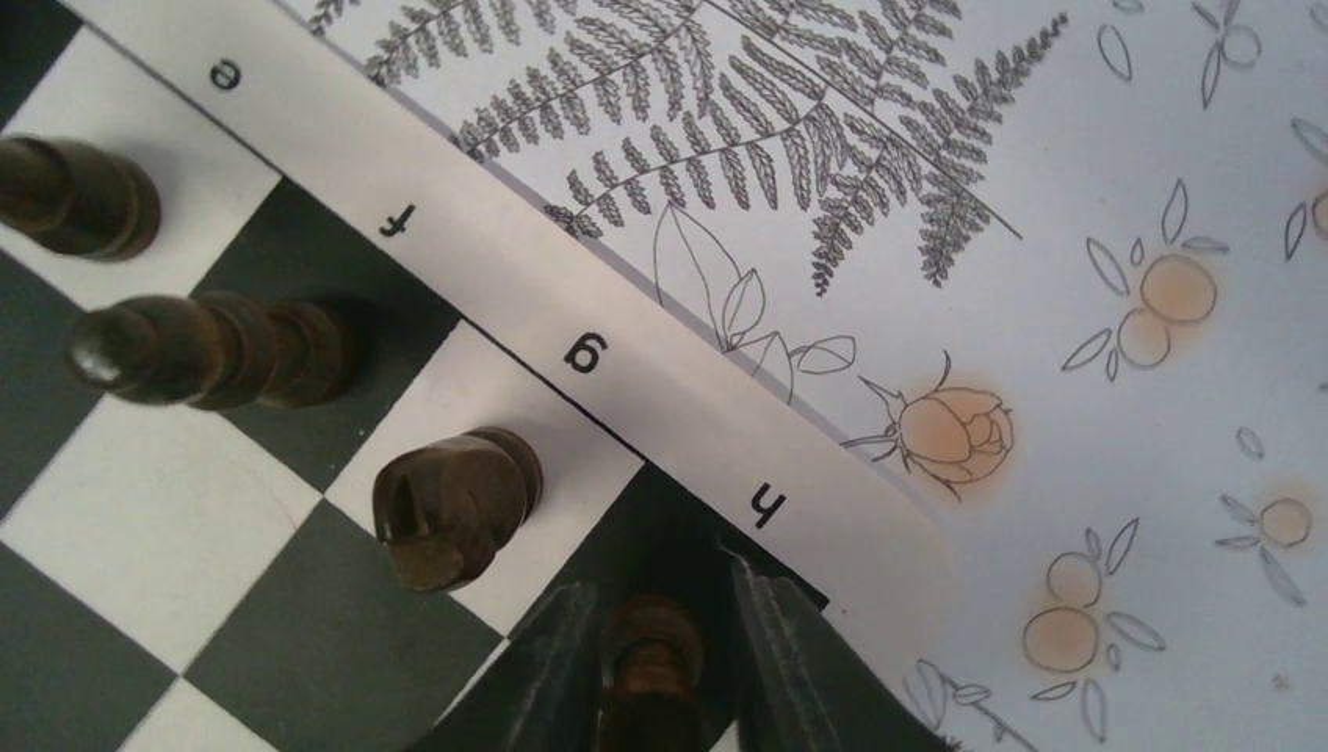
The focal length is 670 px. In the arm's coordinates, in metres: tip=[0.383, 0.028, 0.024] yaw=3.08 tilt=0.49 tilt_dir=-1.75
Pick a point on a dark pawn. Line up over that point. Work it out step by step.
Dark pawn: pixel (80, 202)
Going straight down, the gripper lands at: (680, 621)
Error right in the image ~ -0.085 m
Error up in the image ~ 0.059 m
Image right, in the arm's axes = (cos(yaw), sin(yaw)) = (cos(3.08), sin(3.08)) = (-0.998, 0.062)
Image up, in the arm's axes = (-sin(yaw), cos(yaw)) = (-0.062, -0.998)
Move = error right * image right + error up * image up = -0.085 * (-0.998, 0.062) + 0.059 * (-0.062, -0.998) = (0.081, -0.064) m
Target = tip + move = (0.383, 0.028) + (0.081, -0.064) = (0.464, -0.036) m
Length of the move = sqrt(0.081**2 + (-0.064)**2) = 0.103 m
Lined up to begin with (within 0.02 m)? 0.103 >= 0.02, so no
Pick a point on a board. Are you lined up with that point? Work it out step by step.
Board: pixel (213, 625)
Going straight down, the gripper lands at: (680, 621)
Error right in the image ~ -0.075 m
Error up in the image ~ -0.005 m
Image right, in the arm's axes = (cos(yaw), sin(yaw)) = (cos(3.08), sin(3.08)) = (-0.998, 0.062)
Image up, in the arm's axes = (-sin(yaw), cos(yaw)) = (-0.062, -0.998)
Move = error right * image right + error up * image up = -0.075 * (-0.998, 0.062) + (-0.005) * (-0.062, -0.998) = (0.075, 0.000) m
Target = tip + move = (0.383, 0.028) + (0.075, 0.000) = (0.458, 0.028) m
Length of the move = sqrt(0.075**2 + 0.000**2) = 0.075 m
Lined up (within 0.02 m)? 0.075 >= 0.02, so no
